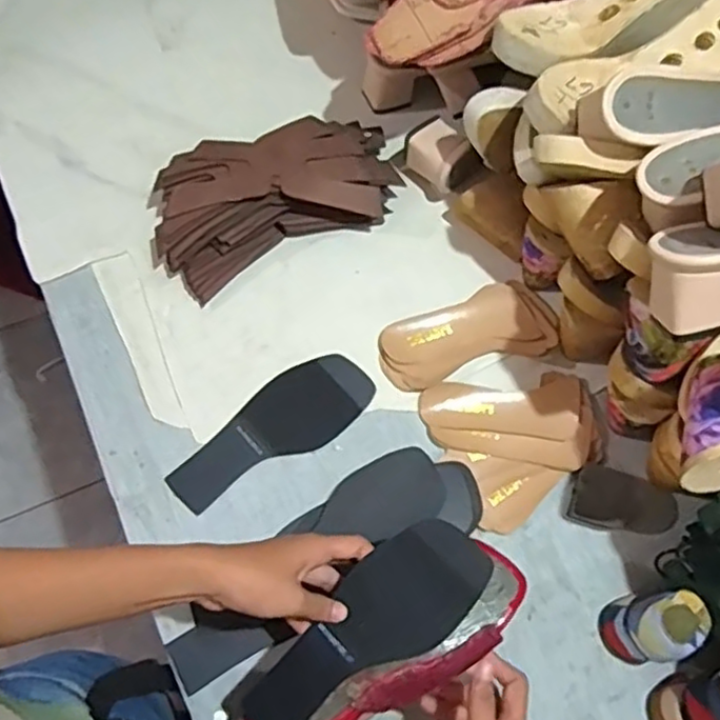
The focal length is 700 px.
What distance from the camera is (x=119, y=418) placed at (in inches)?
26.26

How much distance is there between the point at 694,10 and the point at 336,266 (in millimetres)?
396

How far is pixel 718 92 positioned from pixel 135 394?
1.854 ft

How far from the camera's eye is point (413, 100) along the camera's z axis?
82.1 centimetres

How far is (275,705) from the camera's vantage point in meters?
0.507

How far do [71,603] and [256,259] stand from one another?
0.404 meters

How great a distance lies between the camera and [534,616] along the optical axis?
0.624 metres

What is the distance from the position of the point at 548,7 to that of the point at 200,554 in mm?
568

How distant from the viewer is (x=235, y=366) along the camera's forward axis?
0.690m

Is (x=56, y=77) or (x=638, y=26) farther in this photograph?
(x=56, y=77)

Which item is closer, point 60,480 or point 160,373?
point 160,373

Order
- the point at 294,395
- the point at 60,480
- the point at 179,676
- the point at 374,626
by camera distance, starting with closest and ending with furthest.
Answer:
the point at 374,626 < the point at 179,676 < the point at 294,395 < the point at 60,480

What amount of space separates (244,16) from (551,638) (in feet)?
2.564

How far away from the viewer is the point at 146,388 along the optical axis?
680 mm

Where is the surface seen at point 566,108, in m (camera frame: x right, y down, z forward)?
(0.171, -0.208, 0.578)

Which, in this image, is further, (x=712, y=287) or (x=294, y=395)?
(x=294, y=395)

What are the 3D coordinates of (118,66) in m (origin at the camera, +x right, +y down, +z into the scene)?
(-0.285, -0.345, 0.822)

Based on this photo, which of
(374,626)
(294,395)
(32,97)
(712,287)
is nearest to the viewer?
(712,287)

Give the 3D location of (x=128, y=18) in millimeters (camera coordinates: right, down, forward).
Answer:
(-275, -407, 832)

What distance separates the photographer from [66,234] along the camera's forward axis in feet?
2.407

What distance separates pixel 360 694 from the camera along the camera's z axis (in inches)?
19.86

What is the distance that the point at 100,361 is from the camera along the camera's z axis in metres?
0.690

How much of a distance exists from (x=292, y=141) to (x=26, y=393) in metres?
0.984
